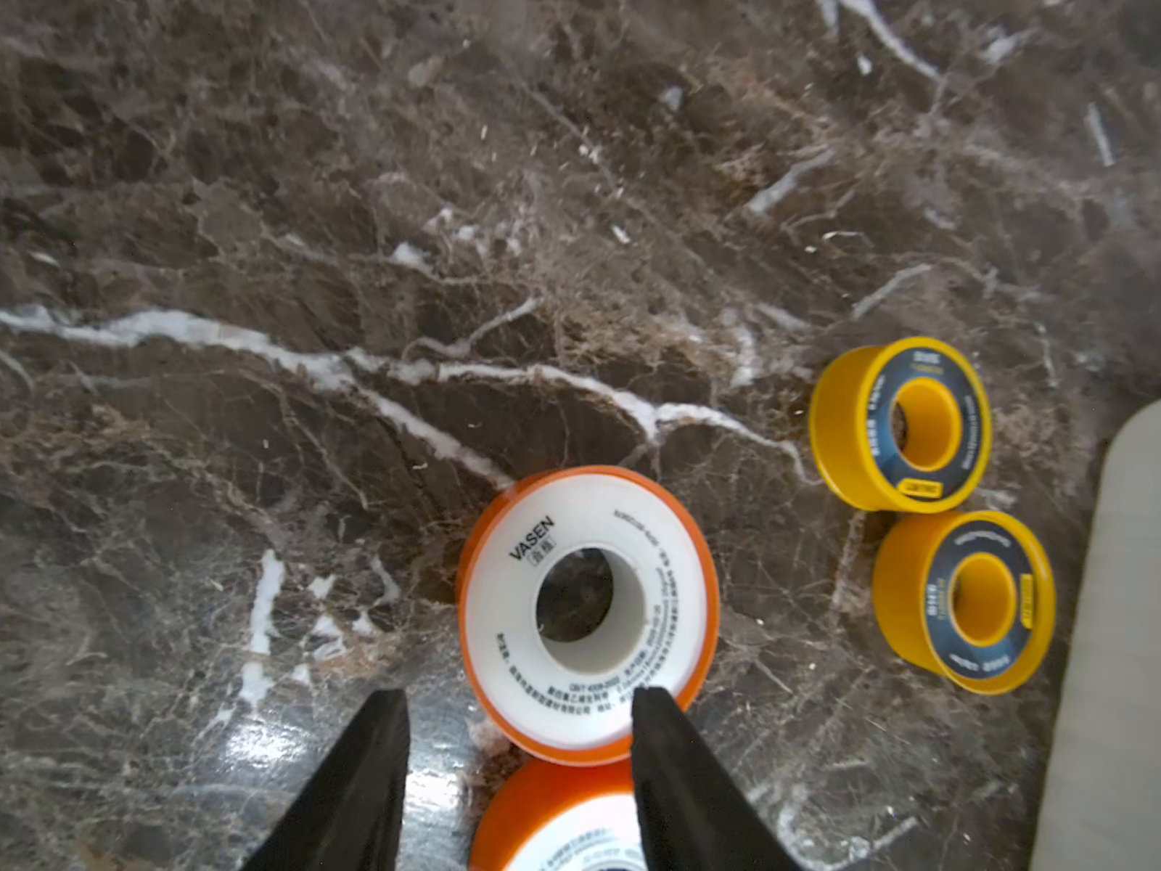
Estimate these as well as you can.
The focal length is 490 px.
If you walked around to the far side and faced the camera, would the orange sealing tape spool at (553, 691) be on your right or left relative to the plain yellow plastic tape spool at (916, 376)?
Right.
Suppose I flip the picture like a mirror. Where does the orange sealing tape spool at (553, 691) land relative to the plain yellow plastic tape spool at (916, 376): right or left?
Right.
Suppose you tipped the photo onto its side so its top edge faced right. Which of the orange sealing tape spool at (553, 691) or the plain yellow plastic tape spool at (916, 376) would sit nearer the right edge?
The plain yellow plastic tape spool.
